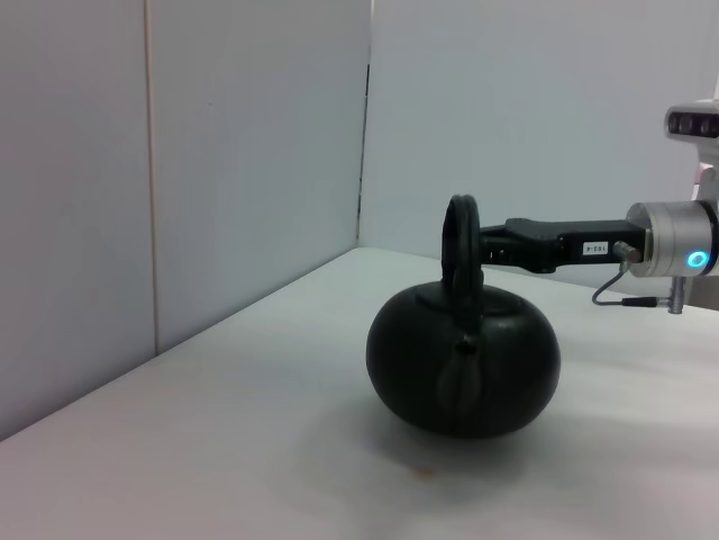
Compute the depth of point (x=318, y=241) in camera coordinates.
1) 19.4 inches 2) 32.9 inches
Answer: 2)
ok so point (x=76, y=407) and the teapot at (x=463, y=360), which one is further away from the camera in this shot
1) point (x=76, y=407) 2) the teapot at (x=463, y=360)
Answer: 1)
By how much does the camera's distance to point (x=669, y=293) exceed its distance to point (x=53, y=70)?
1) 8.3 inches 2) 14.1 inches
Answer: 2)
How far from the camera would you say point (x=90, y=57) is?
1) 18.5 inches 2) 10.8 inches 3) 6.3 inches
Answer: 1)
